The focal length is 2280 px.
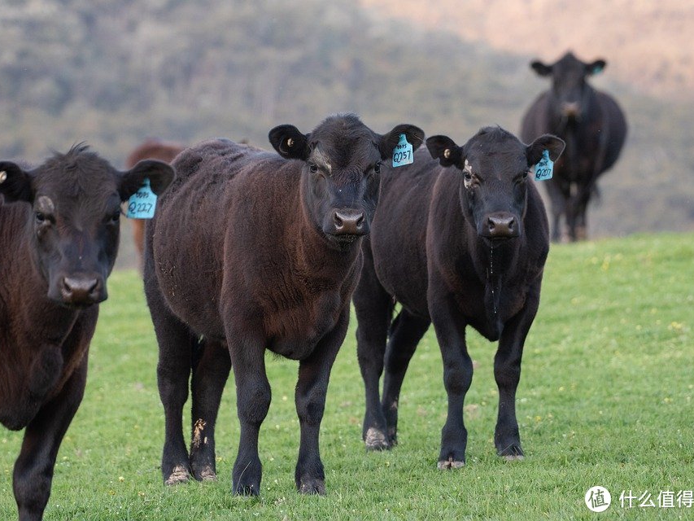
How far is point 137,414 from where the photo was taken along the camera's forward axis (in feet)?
87.7

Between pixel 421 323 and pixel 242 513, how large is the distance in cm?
757

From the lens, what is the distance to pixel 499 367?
18805mm

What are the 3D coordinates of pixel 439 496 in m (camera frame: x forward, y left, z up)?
(15.47, -0.63, -1.60)

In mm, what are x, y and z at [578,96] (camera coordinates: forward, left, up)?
(43341, -4407, 3116)

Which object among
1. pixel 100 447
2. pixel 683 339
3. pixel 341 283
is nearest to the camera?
pixel 341 283

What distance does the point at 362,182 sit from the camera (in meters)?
16.1

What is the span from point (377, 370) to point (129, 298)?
19579 millimetres

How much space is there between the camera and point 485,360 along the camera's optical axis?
29043mm

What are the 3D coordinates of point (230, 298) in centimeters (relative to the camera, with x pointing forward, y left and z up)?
(1676, 86, -28)

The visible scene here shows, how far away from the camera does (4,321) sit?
13948 millimetres

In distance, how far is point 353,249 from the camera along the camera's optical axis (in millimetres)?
16563

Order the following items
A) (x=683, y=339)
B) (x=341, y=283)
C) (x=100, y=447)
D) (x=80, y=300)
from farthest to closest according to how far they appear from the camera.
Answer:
(x=683, y=339), (x=100, y=447), (x=341, y=283), (x=80, y=300)

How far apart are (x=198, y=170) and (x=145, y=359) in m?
13.3

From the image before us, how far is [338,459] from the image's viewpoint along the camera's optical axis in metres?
19.8

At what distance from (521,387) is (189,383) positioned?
632cm

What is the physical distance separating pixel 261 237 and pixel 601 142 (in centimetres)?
2813

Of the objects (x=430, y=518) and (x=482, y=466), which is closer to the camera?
(x=430, y=518)

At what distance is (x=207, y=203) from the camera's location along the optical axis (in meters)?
18.5

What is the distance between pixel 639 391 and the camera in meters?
23.6

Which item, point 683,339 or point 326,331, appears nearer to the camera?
point 326,331

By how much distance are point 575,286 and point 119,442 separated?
1308 centimetres

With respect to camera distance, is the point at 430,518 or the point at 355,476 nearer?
the point at 430,518
